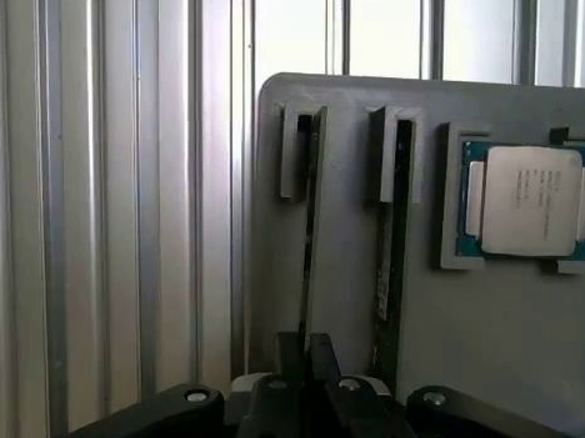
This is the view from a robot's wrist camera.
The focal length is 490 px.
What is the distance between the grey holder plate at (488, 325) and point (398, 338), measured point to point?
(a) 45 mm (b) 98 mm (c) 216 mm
a
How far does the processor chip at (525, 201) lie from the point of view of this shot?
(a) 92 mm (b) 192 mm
b
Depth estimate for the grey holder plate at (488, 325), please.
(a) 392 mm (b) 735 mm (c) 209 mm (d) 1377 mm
c
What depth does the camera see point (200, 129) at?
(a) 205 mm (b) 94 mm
a
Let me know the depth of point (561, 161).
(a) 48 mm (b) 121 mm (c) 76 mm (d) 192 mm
d
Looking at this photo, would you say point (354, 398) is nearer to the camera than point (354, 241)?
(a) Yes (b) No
a
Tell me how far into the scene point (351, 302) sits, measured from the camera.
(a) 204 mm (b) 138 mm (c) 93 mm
a
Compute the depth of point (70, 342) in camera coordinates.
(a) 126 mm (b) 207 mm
b
